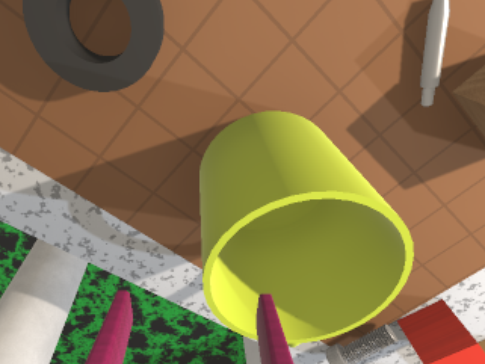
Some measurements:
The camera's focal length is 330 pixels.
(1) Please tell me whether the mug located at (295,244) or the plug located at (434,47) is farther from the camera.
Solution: The mug is more distant.
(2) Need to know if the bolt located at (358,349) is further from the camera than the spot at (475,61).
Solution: yes
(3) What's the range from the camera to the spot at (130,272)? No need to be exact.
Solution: Looks like 24 centimeters.
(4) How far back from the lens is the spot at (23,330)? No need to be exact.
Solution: Maybe 36 centimeters.
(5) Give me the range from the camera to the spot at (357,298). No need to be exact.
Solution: The depth is 16 centimeters.
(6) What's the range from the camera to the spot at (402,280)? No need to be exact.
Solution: About 14 centimeters.
